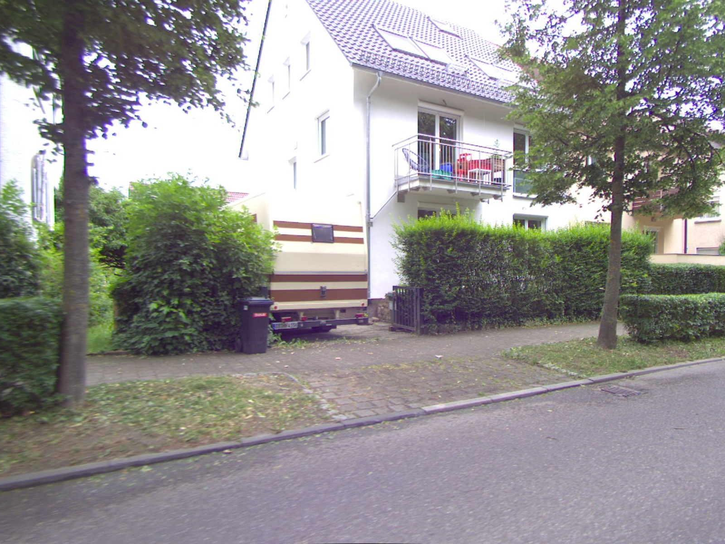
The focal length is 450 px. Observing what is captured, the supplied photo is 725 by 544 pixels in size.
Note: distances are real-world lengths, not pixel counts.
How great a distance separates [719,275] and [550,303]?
32.1 feet

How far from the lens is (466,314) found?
10804mm

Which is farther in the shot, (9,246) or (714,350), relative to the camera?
(714,350)

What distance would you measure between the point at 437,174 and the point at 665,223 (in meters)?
14.5

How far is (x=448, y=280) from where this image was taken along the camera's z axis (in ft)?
33.8

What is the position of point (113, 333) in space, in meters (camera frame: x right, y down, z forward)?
(-4.15, 0.98, 7.50)

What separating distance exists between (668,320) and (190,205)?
30.6 feet

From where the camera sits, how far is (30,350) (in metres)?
3.88

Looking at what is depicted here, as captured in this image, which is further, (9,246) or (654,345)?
(654,345)

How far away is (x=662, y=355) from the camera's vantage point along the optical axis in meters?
7.69

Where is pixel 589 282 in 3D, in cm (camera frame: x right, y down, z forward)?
(657, 29, 1282)

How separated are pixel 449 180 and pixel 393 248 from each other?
242 cm

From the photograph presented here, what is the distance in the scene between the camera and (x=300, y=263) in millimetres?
9030

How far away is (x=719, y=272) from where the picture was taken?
1684 cm

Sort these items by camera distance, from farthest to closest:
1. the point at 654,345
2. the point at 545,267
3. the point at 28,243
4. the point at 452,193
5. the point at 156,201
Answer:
the point at 452,193, the point at 545,267, the point at 654,345, the point at 156,201, the point at 28,243

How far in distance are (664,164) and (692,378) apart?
3.77 meters

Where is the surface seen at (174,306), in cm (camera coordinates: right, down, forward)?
(-317, 55, 756)

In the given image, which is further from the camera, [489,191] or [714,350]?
[489,191]

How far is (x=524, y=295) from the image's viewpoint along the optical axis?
460 inches

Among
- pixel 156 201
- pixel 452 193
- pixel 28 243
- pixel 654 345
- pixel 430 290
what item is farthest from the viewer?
pixel 452 193

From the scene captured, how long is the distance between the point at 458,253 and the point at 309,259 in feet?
11.7

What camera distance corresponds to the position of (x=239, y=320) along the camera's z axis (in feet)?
25.7

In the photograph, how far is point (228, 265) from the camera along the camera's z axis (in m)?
7.79
